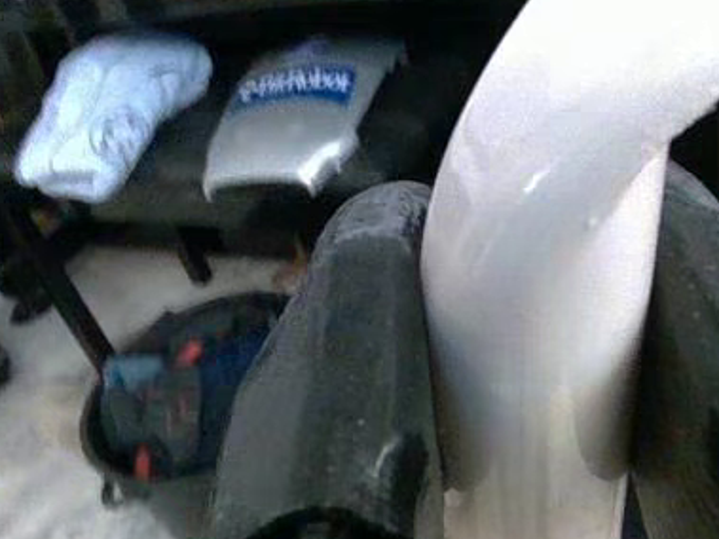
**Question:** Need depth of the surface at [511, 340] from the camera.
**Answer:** 2.6 inches

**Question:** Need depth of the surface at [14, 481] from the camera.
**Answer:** 47.7 inches

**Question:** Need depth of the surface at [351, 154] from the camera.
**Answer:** 29.9 inches

